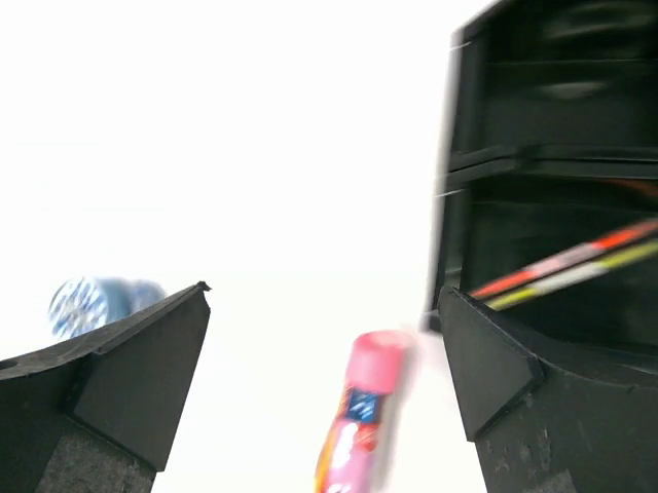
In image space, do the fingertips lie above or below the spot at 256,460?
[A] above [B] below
A
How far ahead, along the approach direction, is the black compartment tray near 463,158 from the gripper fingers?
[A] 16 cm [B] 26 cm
A
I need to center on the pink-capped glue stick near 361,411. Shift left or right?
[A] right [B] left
A
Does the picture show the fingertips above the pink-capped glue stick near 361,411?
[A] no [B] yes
B
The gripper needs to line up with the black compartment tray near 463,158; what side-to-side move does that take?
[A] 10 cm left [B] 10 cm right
B
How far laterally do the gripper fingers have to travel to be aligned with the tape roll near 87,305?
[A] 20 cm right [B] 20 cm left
B
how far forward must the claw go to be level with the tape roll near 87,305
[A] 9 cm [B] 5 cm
A
